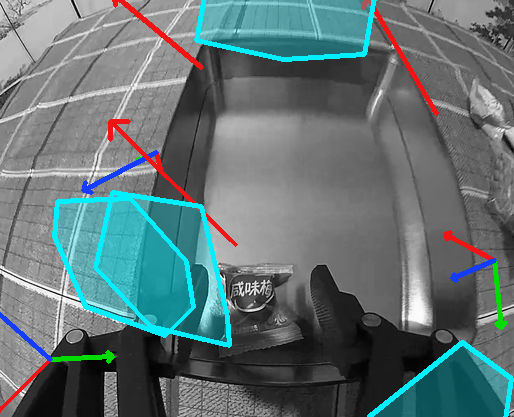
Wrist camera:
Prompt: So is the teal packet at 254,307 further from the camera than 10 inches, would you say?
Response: No

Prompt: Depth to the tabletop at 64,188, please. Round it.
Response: 7 inches

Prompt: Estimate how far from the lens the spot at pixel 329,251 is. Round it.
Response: 6 inches

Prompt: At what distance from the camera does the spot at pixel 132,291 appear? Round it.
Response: 6 inches

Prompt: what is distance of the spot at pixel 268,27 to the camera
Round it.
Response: 11 inches

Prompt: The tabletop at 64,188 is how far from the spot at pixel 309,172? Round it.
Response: 8 inches

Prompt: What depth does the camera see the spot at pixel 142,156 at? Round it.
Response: 8 inches

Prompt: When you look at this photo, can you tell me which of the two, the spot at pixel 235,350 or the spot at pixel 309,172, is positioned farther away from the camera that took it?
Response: The spot at pixel 309,172

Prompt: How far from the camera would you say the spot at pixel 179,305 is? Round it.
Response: 3 inches

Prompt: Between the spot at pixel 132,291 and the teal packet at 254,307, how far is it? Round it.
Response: 3 inches

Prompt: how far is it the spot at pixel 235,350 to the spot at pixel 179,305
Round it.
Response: 2 inches

